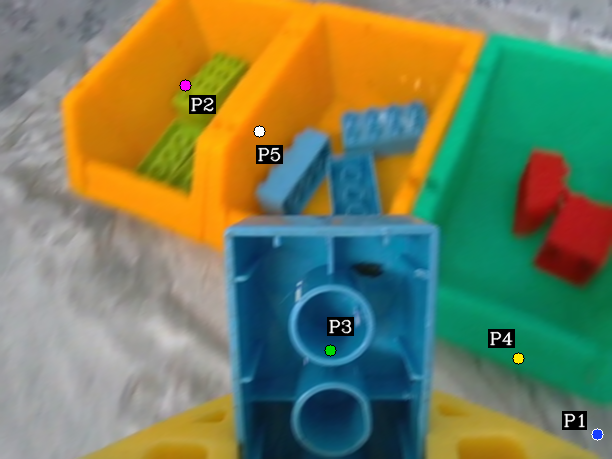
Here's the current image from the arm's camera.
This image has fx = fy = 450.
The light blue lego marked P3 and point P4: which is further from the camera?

point P4

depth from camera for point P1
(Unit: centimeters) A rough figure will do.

22

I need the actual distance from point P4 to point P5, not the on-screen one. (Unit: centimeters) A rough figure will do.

20

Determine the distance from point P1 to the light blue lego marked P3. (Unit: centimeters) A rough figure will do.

23

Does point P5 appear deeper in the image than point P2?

No.

